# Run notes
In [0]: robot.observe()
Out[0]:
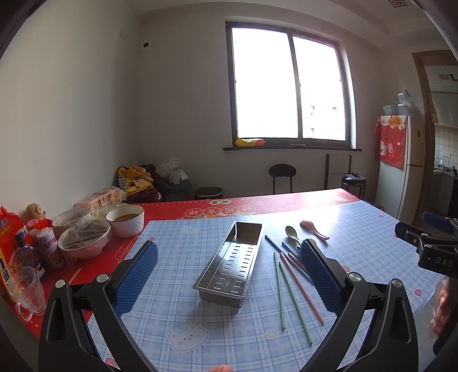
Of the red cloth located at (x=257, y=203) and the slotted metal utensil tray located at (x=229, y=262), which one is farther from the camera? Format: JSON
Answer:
{"estimate": "red cloth"}
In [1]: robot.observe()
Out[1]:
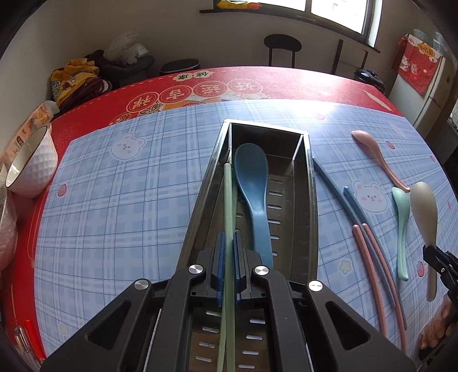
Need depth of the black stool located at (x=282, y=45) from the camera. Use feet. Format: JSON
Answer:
{"estimate_ft": 2.6}
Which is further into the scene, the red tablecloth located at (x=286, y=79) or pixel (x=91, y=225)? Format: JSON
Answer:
{"estimate": "red tablecloth located at (x=286, y=79)"}
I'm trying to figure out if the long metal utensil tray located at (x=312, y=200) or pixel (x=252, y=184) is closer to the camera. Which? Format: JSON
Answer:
{"estimate": "long metal utensil tray located at (x=312, y=200)"}
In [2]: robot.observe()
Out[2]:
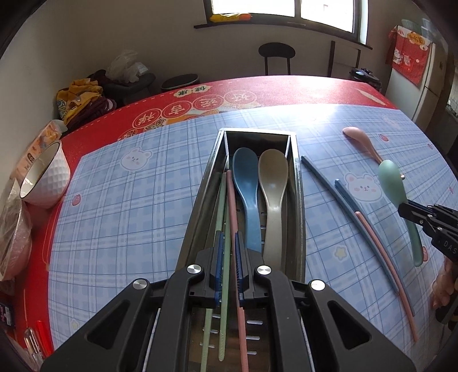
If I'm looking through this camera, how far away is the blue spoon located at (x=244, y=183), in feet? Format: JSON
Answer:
{"estimate_ft": 0.6}
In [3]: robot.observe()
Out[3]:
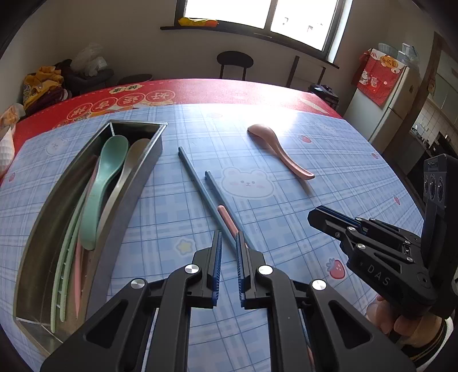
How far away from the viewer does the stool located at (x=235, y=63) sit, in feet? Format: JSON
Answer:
{"estimate_ft": 3.1}
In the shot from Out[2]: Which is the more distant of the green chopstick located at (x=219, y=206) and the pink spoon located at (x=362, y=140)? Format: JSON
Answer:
{"estimate": "pink spoon"}
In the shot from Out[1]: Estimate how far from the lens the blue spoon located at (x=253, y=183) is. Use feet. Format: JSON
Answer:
{"estimate_ft": 0.6}
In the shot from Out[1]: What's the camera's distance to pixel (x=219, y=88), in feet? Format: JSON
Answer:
{"estimate_ft": 1.0}
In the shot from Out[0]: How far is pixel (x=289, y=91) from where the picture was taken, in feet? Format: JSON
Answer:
{"estimate_ft": 5.0}
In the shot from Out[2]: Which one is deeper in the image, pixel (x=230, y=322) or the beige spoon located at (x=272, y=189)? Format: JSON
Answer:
{"estimate": "beige spoon located at (x=272, y=189)"}
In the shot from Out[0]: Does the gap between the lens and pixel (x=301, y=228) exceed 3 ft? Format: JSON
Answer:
{"estimate": false}
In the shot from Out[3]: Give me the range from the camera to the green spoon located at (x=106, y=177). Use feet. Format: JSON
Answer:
{"estimate_ft": 0.5}
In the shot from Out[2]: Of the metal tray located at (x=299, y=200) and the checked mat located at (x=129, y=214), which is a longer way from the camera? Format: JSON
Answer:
{"estimate": "checked mat"}
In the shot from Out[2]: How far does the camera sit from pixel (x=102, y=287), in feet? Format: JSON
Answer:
{"estimate_ft": 0.5}
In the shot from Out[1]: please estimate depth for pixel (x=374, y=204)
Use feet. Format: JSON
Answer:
{"estimate_ft": 0.6}
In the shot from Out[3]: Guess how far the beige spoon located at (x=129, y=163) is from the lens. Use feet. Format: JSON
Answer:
{"estimate_ft": 0.6}
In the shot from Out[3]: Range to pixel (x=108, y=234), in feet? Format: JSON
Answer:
{"estimate_ft": 0.4}
